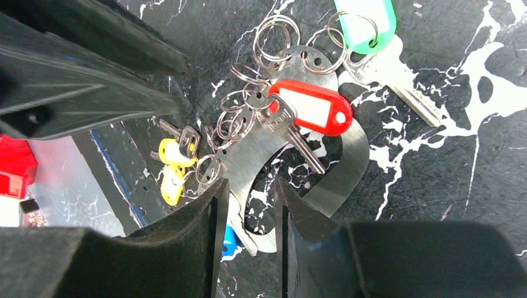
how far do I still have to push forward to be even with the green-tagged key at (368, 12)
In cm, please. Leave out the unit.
4.1

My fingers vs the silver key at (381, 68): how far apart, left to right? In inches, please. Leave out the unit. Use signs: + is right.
2.4

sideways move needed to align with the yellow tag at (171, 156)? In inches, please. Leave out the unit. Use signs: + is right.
-2.7

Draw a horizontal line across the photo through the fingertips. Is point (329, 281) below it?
yes

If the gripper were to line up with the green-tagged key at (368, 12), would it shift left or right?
right

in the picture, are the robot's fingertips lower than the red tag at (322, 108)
yes

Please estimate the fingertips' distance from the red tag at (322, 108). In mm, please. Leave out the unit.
56

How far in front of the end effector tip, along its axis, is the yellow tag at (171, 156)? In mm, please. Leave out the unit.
62

